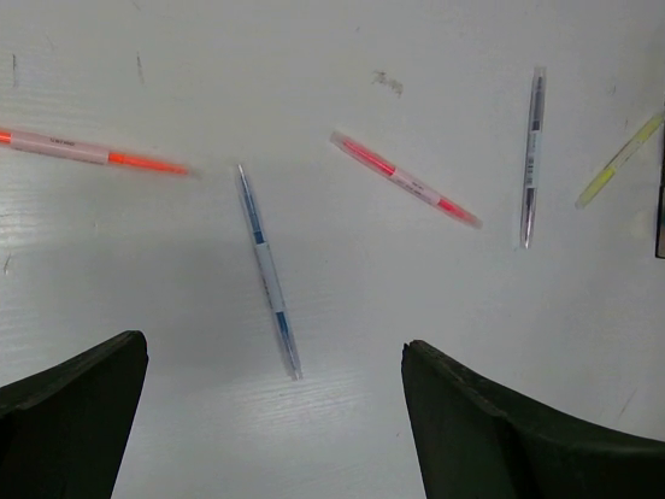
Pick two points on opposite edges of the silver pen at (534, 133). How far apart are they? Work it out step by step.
Physical size ≈ 15.5 cm
Edges: (525, 247), (540, 66)
Size in the image = sqrt((540 - 525)^2 + (247 - 66)^2) = 182 px
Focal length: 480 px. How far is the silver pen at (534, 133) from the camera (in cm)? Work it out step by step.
Depth = focal length * physical size / size in the image = 480 * 15.5 / 182 = 40.9 cm
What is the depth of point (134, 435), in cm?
29.7
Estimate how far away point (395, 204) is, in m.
0.356
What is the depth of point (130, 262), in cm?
28.2
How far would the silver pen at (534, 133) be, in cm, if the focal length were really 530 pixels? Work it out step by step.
Depth = focal length * physical size / size in the image = 530 * 15.5 / 182 = 45.1 cm
